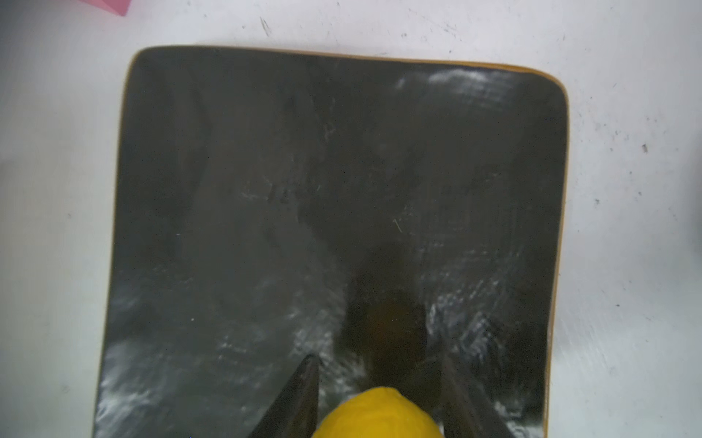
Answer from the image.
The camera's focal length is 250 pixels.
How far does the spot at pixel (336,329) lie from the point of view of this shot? 10.9 centimetres
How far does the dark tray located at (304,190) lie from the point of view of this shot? 11.1 centimetres
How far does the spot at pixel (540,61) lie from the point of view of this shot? 12.0 centimetres
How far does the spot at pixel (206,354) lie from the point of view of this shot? 11.2 centimetres
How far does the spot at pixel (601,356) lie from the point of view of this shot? 11.1 centimetres
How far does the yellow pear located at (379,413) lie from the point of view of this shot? 8.0 centimetres
